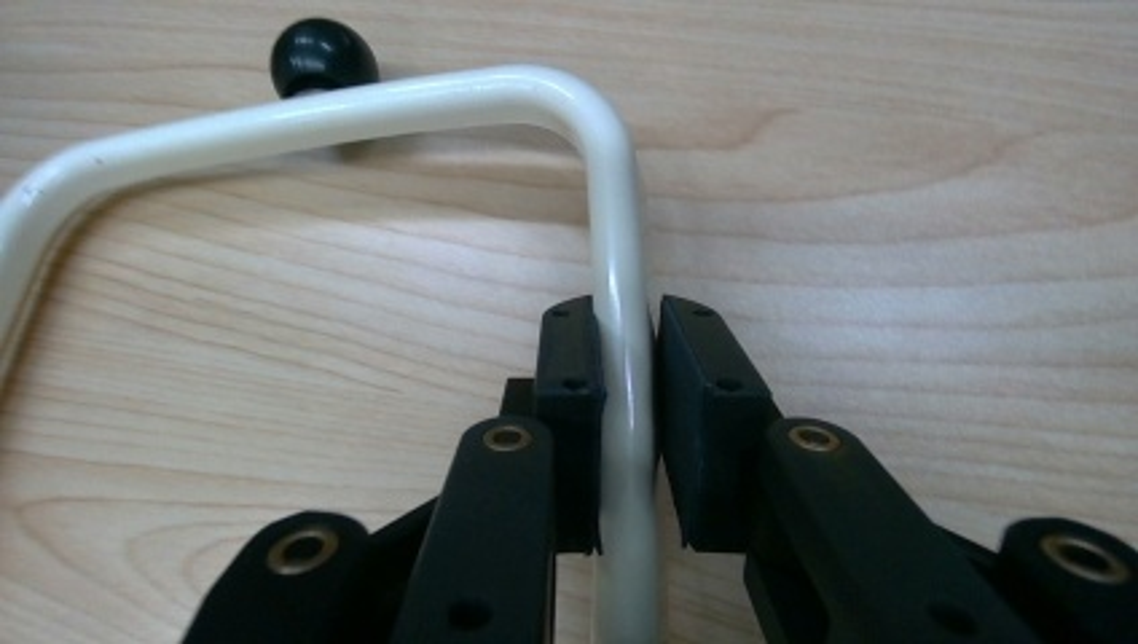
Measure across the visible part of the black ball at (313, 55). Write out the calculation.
Actual size ≈ 2.2 cm
Endpoints: (271, 62), (369, 46)
Size in pixels = √((369 − 271)² + (62 − 46)²) = 99 px
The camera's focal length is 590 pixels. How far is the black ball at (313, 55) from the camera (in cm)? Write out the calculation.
Distance = focal length × actual size ÷ size in pixels = 590 × 2.2 ÷ 99 = 13.1 cm
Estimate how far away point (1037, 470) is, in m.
0.108
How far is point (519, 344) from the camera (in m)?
0.130
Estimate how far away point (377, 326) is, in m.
0.136
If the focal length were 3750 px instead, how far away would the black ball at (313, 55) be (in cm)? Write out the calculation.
Distance = focal length × actual size ÷ size in pixels = 3750 × 2.2 ÷ 99 = 83.3 cm
